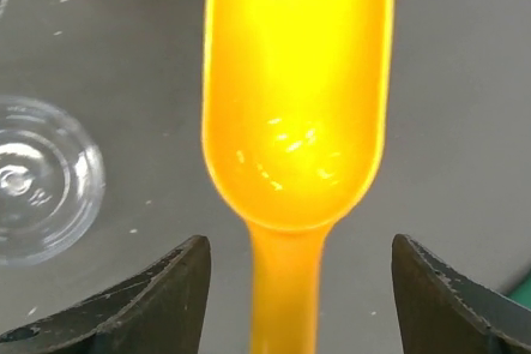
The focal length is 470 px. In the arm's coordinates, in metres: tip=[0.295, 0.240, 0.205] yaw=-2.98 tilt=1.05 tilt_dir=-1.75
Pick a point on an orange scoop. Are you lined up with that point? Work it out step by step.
Orange scoop: pixel (297, 49)
Where the gripper would land if lowered straight down: (159, 232)
Error right in the picture ≈ -0.009 m, after correcting for the viewing angle (in raw pixels, the point is right of the landing spot)
Error up in the picture ≈ 0.058 m
Picture right, in the arm's axes = (cos(yaw), sin(yaw)) = (cos(-2.98), sin(-2.98)) = (-0.987, -0.161)
Picture up, in the arm's axes = (-sin(yaw), cos(yaw)) = (0.161, -0.987)
Move = error right · picture right + error up · picture up = -0.009 · (-0.987, -0.161) + 0.058 · (0.161, -0.987) = (0.018, -0.056) m
Target = tip + move = (0.295, 0.240) + (0.018, -0.056) = (0.313, 0.184) m
Distance to move = √(0.018² + (-0.056)²) = 0.059 m
Lined up (within 0.02 m)? 0.059 ≥ 0.02, so no
